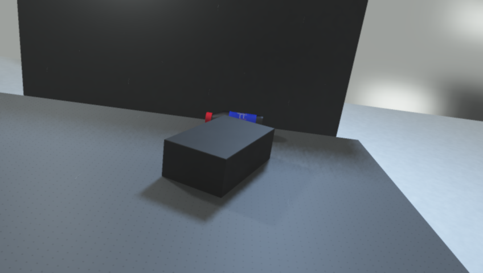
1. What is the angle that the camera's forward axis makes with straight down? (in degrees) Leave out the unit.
71
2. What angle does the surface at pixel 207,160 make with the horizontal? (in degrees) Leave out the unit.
90
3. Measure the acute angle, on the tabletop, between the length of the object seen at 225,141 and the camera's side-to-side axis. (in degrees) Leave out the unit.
64
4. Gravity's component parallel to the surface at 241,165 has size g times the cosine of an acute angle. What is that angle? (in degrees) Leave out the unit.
0
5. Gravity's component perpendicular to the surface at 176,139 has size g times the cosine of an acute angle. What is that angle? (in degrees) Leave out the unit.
1
